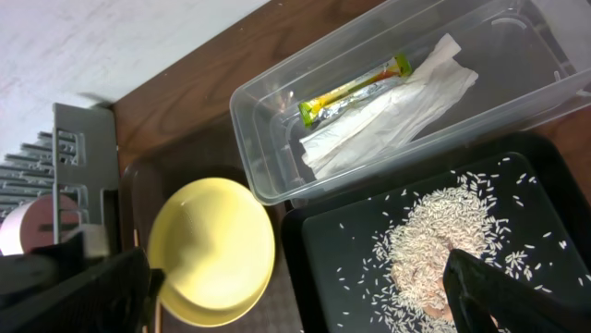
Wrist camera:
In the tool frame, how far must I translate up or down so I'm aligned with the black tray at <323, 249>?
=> The up/down move of the end effector in its own frame that lines it up with the black tray at <323, 249> is 0.168 metres down.
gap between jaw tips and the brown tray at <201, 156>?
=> Approximately 0.391 metres.
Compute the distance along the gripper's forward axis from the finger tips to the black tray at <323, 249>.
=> Around 0.212 metres forward.
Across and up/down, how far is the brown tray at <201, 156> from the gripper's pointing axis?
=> Move the gripper 0.142 metres to the left and 0.107 metres down.
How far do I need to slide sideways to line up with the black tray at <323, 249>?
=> Estimate: 0.035 metres to the right.
